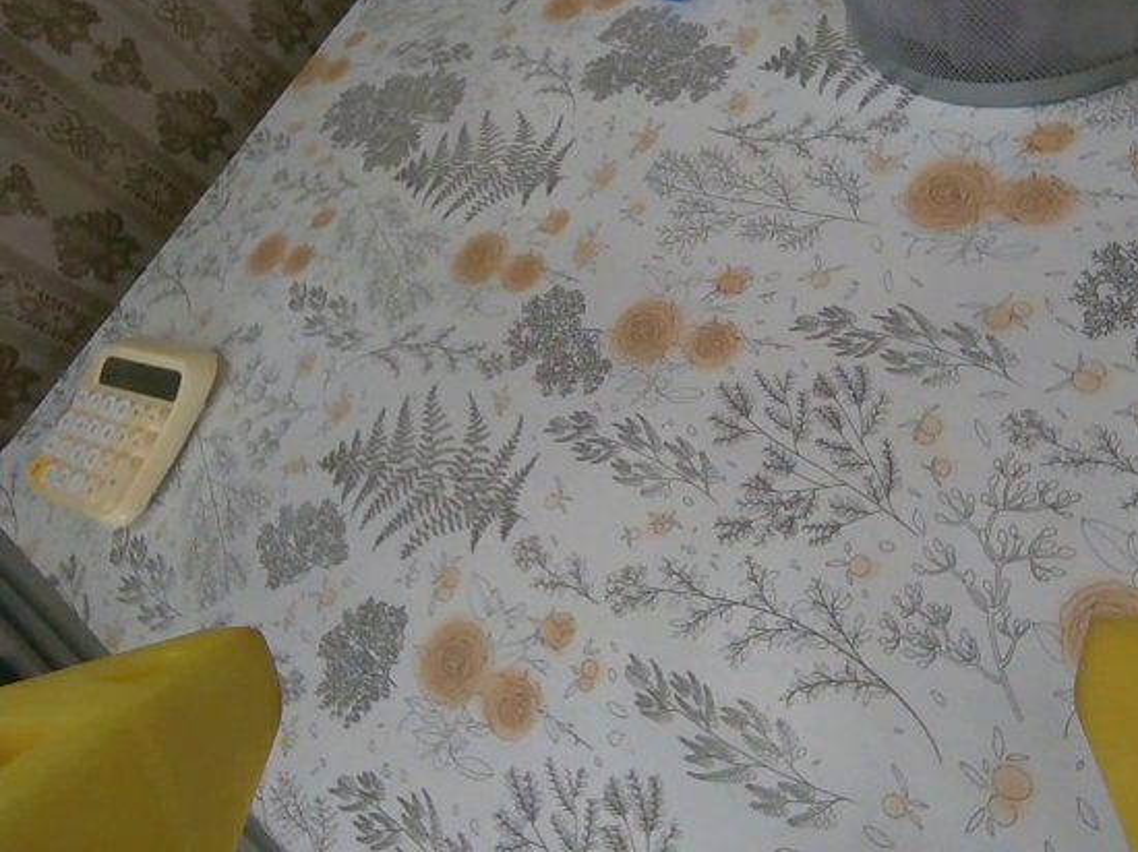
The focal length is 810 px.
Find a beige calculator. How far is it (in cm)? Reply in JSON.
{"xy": [116, 439], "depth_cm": 54.9}
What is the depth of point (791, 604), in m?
0.344
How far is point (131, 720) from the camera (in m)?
0.070
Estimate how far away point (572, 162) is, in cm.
53.5
